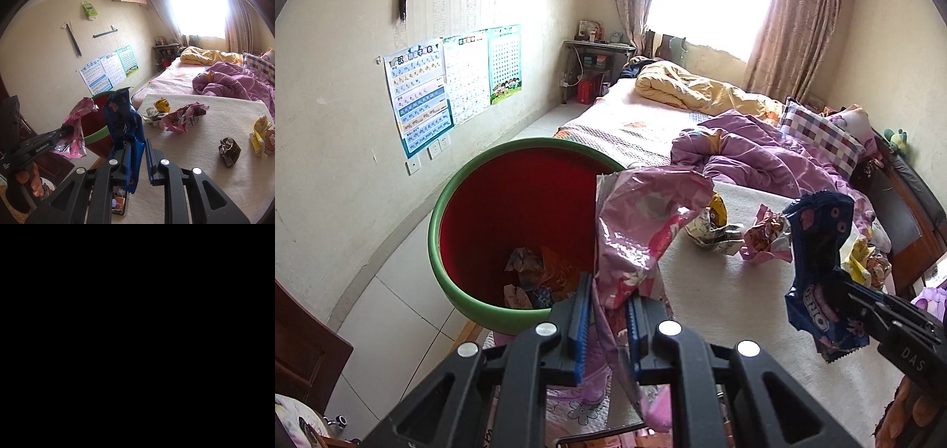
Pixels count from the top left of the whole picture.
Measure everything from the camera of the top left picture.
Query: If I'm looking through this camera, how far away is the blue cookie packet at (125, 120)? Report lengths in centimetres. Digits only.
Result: 11.1
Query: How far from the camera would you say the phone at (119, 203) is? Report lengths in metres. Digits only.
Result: 0.156
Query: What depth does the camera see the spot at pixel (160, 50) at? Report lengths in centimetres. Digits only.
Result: 234.5
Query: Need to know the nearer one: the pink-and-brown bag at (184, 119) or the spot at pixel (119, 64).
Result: pink-and-brown bag at (184, 119)
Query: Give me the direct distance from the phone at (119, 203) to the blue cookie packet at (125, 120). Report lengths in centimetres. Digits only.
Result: 17.6
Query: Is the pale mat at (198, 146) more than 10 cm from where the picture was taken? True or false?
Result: true
